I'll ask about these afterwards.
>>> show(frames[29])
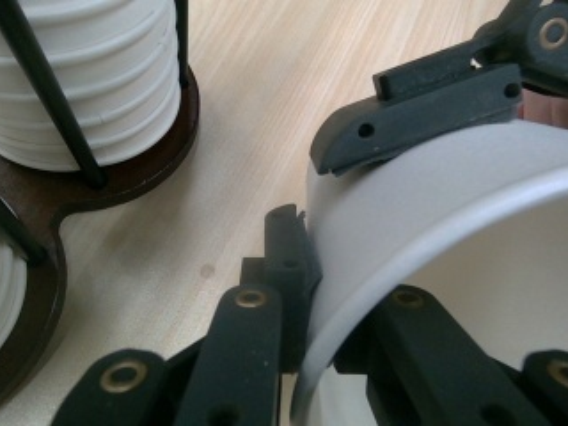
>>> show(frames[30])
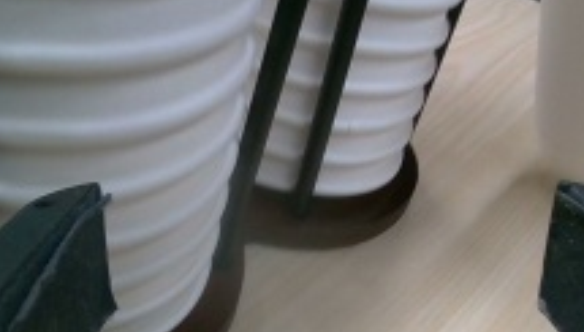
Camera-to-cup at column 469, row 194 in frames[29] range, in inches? It's roughly 2.6 inches from the lens.
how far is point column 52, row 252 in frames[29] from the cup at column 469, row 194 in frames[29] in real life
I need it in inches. ~5.7 inches
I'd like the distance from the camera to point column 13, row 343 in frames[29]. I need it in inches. Point column 13, row 343 in frames[29] sits about 5.1 inches away.
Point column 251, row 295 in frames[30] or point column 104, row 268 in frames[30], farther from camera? It would be point column 251, row 295 in frames[30].
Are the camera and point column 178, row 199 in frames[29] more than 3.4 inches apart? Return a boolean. true
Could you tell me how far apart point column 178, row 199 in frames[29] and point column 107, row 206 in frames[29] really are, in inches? That's roughly 1.2 inches.
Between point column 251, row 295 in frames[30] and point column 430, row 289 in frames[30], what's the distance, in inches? That's roughly 2.6 inches.
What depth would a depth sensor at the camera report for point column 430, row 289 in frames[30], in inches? Estimated at 8.2 inches.
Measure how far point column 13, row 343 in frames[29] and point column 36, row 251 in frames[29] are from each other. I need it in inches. Best guess: 1.3 inches.
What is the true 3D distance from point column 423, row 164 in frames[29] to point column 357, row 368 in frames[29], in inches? Just about 1.7 inches.
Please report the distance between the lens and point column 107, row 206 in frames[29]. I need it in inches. Approximately 6.5 inches.
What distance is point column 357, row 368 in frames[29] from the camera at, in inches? The camera is 3.1 inches from point column 357, row 368 in frames[29].
